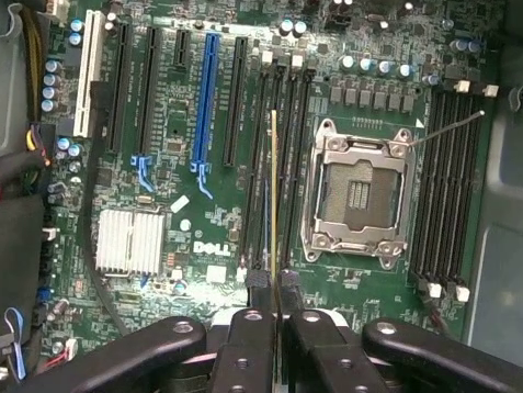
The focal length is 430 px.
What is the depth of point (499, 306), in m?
0.284
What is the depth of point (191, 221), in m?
0.309
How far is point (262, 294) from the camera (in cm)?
13.8
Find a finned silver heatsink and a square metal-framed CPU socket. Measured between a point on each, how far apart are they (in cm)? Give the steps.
Finned silver heatsink: at (129, 242), depth ~ 30.1 cm
Square metal-framed CPU socket: at (357, 197), depth ~ 30.8 cm
Offset across the image ~ 16.4 cm
Depth offset = 30.8 - 30.1 = 0.7 cm
Straight-line distance = sqrt(offset across the image**2 + depth offset**2) = sqrt(16.4**2 + 0.7**2) = 16.4 cm
